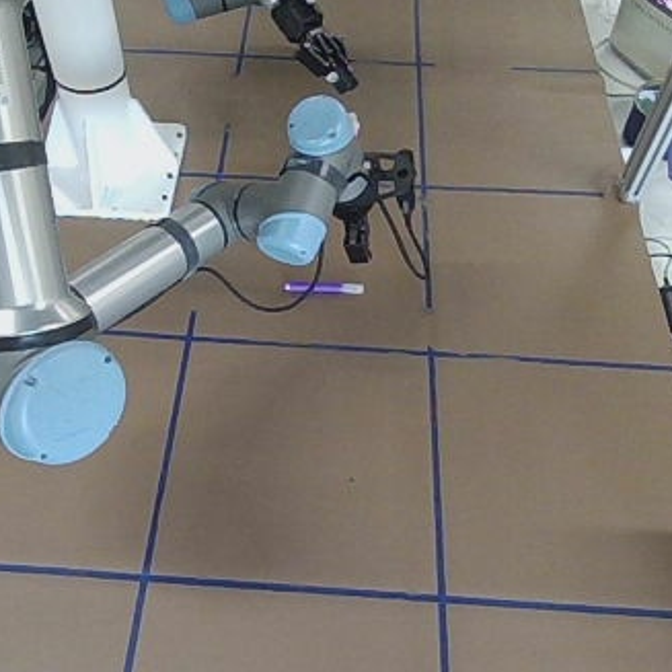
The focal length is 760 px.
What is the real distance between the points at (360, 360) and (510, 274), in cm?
33.4
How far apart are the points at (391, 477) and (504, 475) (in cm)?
16.5
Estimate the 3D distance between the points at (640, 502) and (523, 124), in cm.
85.3
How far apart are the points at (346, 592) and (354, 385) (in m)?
0.333
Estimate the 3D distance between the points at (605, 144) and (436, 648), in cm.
108.9
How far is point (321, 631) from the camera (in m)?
0.982
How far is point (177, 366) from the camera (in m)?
1.222
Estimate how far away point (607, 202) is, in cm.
144.0
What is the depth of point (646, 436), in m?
1.149
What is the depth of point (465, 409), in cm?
117.9
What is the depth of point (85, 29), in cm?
118.8
